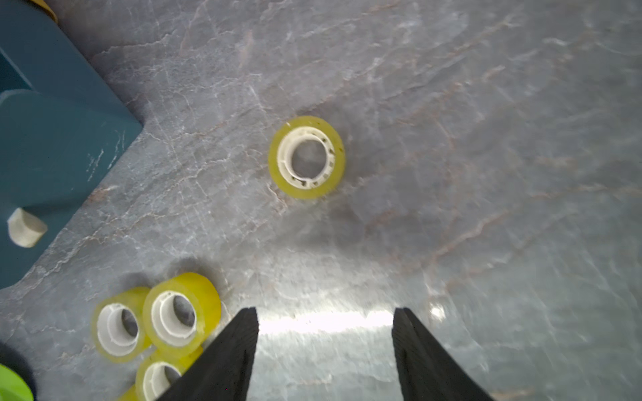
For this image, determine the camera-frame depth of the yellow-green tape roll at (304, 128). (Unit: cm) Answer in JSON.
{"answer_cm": 13.9}
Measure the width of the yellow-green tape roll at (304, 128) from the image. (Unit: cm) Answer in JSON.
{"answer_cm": 4.8}
